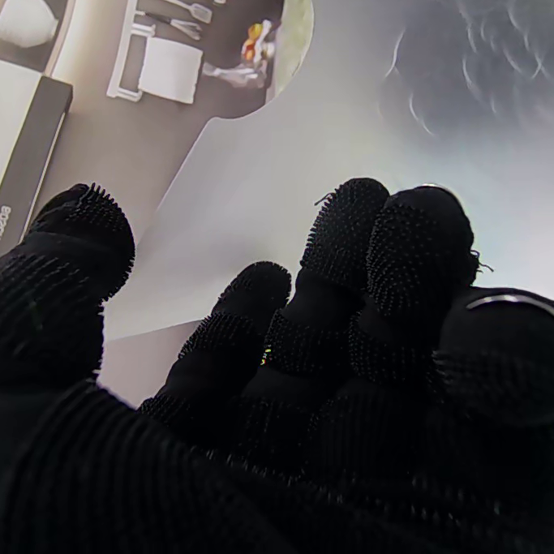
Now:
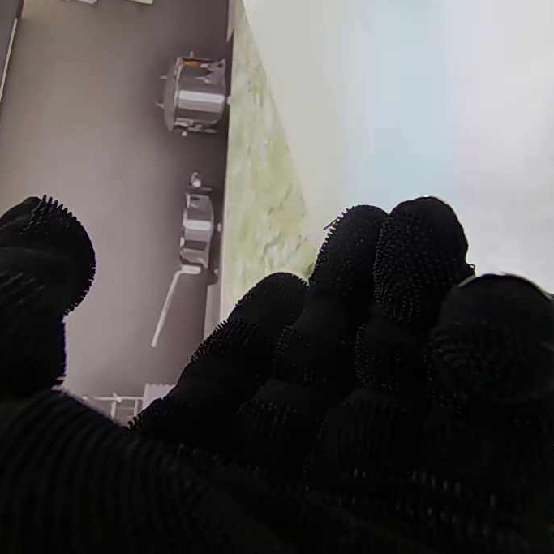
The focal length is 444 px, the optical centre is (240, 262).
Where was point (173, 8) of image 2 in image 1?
[212, 107]
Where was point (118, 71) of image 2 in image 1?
[155, 164]
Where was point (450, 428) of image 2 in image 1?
on the gripper
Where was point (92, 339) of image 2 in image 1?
hidden
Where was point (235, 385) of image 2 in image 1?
on the gripper
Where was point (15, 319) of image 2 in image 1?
on the gripper
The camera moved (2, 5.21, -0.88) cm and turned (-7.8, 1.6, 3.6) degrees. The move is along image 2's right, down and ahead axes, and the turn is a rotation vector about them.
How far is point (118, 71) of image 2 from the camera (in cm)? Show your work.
Match in image 1: (155, 164)
Lens distortion: small
Corrected for the turn = (155, 164) rotated by (7.8, -1.6, -3.6) degrees = (130, 104)
Disparity in y = 104 - 71 = 33 px
Pixels from centre = 104 - 262 = -158 px
Depth = (focal length * move down - pixels from centre * move ahead) / disparity = (444 * 5.21 - (-158) * (-0.88)) / 33 = (2313.24 - 139.04) / 33 = 2174.2 / 33 = 65.9 cm
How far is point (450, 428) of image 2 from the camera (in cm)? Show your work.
Match in image 1: it moves with the camera, so can't triangulate
Depth by eye ~ 7.0 cm
